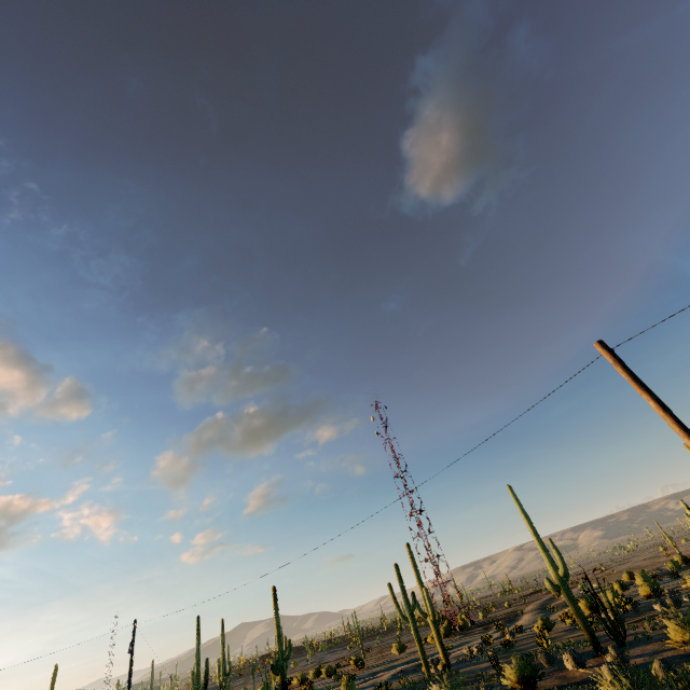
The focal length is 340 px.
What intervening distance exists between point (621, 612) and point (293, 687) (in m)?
58.9

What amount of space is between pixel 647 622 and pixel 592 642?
5911 millimetres

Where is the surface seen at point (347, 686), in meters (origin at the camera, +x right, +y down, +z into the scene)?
(0.22, 28.33, 28.64)

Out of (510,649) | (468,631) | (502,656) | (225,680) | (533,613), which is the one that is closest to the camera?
(502,656)

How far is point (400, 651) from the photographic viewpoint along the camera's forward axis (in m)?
59.9

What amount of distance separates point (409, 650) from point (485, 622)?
19.2 metres

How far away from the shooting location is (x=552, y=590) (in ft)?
78.9

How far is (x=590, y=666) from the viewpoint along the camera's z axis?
1950 cm

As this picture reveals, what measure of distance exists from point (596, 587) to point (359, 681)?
220 ft

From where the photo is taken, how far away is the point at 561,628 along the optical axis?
35.5 m

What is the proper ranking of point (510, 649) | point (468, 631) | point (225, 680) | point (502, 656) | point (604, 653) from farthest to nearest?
point (468, 631), point (225, 680), point (510, 649), point (502, 656), point (604, 653)

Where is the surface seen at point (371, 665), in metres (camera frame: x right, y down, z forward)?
(4.38, 53.22, 57.25)

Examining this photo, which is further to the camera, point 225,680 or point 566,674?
point 225,680

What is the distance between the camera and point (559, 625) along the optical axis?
124 ft

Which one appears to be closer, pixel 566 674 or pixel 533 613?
pixel 566 674

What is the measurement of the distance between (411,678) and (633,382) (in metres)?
34.7

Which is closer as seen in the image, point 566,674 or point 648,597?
point 566,674

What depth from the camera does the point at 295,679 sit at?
5975 cm

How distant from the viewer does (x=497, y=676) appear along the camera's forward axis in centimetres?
2253

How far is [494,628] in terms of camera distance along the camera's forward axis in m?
60.9

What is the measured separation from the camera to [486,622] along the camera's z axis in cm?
7188

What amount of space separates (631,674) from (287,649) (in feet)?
89.9

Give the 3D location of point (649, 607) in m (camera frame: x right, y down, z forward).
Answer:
(29.35, 25.30, 33.25)
